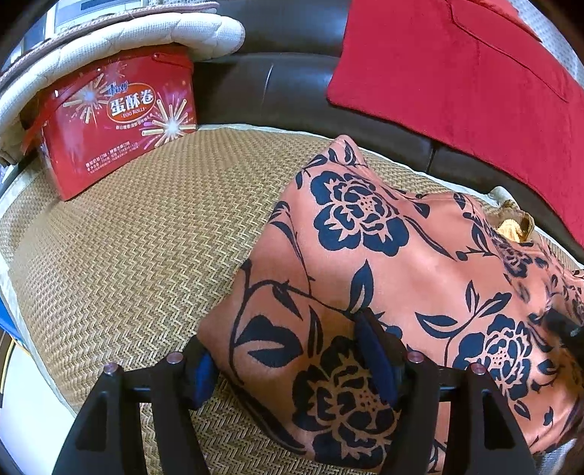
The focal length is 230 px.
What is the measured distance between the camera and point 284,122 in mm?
414

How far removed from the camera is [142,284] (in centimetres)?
14.2

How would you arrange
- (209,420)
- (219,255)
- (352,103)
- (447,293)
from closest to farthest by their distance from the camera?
(209,420) → (447,293) → (219,255) → (352,103)

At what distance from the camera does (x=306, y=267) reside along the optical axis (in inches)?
5.30

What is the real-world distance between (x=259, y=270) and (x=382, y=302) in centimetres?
7.2

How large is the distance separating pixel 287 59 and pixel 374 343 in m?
0.50

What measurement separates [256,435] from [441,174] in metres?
0.47

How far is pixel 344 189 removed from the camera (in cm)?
17.0

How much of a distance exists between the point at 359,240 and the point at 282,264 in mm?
58

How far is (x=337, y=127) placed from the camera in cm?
38.9

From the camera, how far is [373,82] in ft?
1.09

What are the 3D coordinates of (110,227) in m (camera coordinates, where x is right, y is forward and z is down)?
(-0.184, 0.182, -0.013)

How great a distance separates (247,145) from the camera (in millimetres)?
312

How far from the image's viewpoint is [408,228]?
0.485ft

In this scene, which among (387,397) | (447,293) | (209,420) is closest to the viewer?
(387,397)

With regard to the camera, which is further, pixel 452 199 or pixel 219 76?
pixel 219 76

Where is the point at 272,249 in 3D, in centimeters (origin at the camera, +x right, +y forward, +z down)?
(-1.0, 11.7, 0.6)

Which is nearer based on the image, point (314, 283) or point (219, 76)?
point (314, 283)

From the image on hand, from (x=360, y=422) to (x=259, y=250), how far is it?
0.10m

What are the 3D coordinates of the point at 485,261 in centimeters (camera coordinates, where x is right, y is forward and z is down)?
(15.1, 13.4, 1.6)

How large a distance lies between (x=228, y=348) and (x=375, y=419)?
8.0 centimetres

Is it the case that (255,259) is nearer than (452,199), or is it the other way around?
(255,259)

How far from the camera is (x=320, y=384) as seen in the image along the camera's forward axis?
0.09 metres
